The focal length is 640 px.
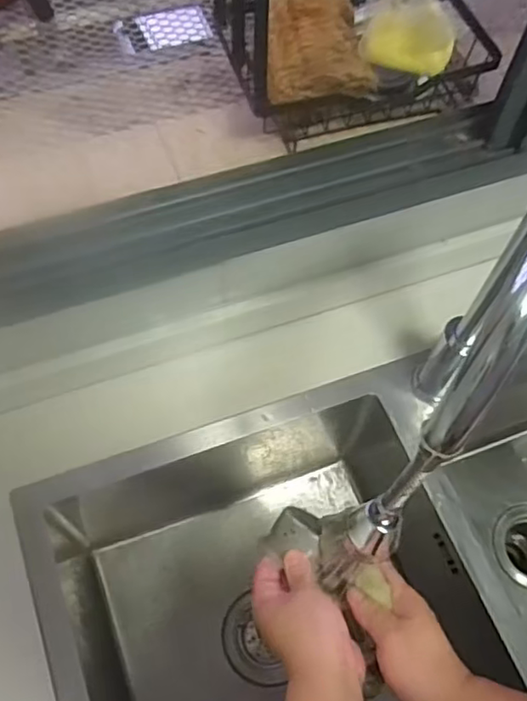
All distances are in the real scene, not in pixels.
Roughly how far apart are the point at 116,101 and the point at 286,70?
0.702ft

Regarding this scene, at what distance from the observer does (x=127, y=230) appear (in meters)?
0.598

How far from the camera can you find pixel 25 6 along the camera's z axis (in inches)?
29.78

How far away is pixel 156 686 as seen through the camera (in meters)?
0.696

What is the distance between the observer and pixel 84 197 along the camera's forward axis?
2.023 ft

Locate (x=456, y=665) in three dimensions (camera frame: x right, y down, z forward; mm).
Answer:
(137, 225, 440)

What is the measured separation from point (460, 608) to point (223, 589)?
0.283m

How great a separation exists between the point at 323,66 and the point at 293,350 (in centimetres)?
28.1

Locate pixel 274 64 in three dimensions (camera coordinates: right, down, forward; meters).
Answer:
(0.009, -0.258, 0.596)

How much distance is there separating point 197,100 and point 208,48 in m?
0.083

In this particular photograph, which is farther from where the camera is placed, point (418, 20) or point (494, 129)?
point (494, 129)

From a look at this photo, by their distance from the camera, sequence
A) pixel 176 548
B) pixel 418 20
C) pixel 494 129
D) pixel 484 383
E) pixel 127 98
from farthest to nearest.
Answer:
pixel 176 548, pixel 127 98, pixel 494 129, pixel 418 20, pixel 484 383

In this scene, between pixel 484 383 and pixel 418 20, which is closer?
pixel 484 383

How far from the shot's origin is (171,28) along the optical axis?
0.771 meters

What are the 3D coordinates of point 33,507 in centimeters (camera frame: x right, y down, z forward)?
(-22.3, 15.3, 60.7)

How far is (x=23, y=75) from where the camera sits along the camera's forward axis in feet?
2.325

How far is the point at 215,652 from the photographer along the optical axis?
726 mm

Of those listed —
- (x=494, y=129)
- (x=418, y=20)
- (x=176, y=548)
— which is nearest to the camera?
(x=418, y=20)

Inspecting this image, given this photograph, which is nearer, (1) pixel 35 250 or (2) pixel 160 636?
(1) pixel 35 250

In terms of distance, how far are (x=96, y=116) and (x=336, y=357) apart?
363 mm

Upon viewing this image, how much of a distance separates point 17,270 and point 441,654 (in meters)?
0.472

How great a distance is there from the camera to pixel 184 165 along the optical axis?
64.9 cm

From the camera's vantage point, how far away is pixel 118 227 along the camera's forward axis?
1.952 feet
